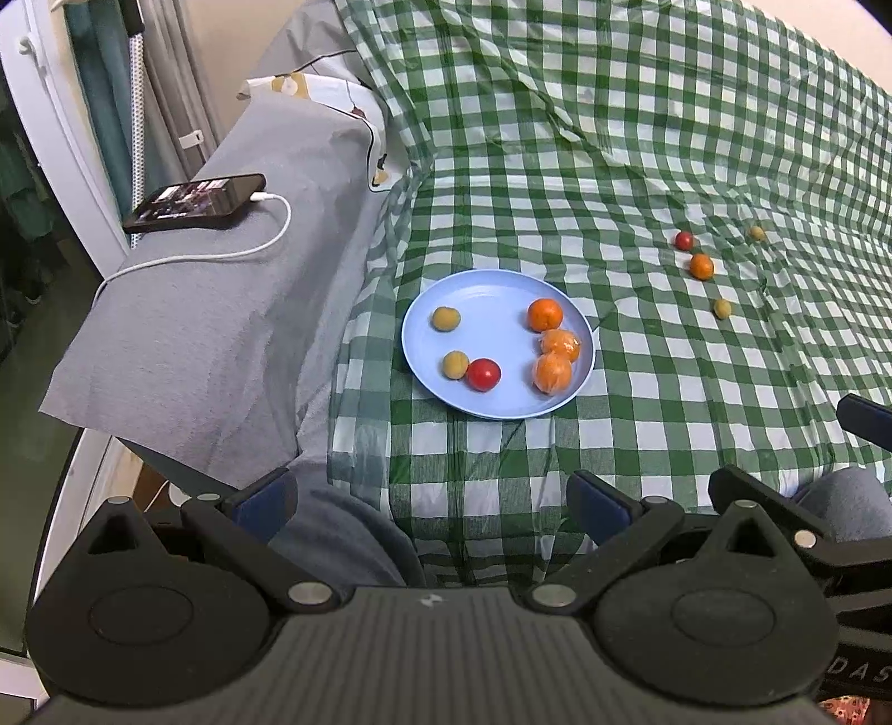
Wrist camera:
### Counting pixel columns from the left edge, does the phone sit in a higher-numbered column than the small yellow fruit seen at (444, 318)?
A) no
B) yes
A

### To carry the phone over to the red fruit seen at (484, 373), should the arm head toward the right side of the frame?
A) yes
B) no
A

